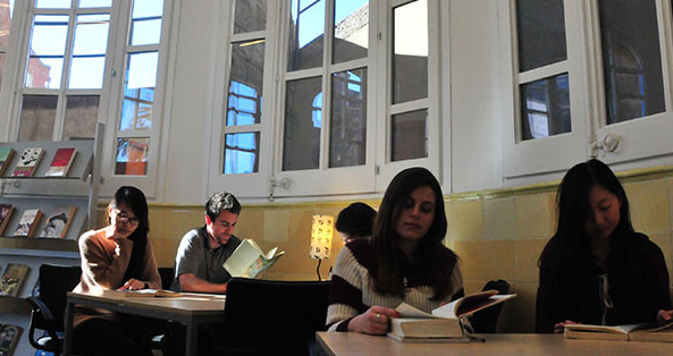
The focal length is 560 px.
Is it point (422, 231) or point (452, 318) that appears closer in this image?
point (452, 318)

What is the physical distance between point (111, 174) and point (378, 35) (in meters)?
2.25

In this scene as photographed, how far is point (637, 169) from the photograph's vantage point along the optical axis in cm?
225

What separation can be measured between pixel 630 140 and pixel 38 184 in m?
3.95

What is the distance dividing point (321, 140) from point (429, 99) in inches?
32.0

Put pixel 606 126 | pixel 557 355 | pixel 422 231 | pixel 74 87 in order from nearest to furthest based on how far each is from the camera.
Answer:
pixel 557 355 → pixel 422 231 → pixel 606 126 → pixel 74 87

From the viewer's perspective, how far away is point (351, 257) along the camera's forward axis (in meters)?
1.72

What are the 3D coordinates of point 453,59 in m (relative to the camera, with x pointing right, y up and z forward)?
(0.67, 0.69, 3.25)

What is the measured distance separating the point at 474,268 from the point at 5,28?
412 centimetres

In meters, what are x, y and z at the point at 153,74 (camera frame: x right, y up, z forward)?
(-1.43, 0.81, 4.34)

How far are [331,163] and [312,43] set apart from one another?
900 millimetres

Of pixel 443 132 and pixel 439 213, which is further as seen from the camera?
pixel 443 132

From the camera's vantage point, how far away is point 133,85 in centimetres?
435

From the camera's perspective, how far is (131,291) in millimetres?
2576

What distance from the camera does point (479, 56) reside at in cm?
312

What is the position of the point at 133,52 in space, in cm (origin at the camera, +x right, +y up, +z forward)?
(-161, 99, 438)

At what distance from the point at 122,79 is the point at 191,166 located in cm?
94

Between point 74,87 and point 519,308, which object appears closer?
point 519,308

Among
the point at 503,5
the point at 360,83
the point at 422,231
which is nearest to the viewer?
the point at 422,231

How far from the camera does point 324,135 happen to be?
12.4 ft

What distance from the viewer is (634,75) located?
7.73 ft

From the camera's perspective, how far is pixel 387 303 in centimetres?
167

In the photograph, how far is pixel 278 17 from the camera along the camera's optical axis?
13.4 feet
